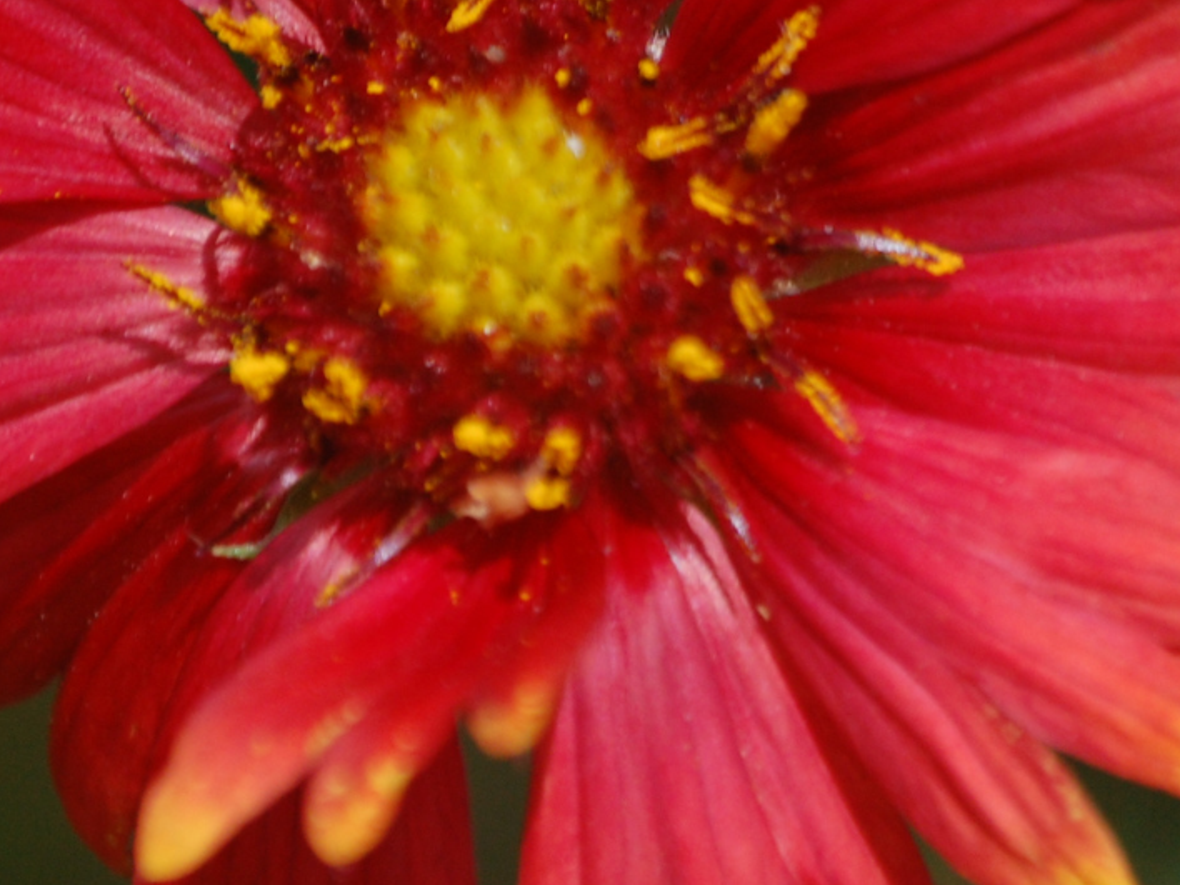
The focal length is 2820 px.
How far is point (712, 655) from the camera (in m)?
0.100
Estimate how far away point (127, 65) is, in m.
0.107
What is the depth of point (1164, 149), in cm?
9.4
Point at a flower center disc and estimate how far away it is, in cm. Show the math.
Location: (499, 217)
Edges: (374, 160), (622, 275)
Size in the image = √((622 − 374)² + (275 − 160)²) = 273 px
Actual size ≈ 1.0 cm
Distance = focal length × actual size ÷ size in the image = 2820 × 1.0 ÷ 273 = 10.3 cm
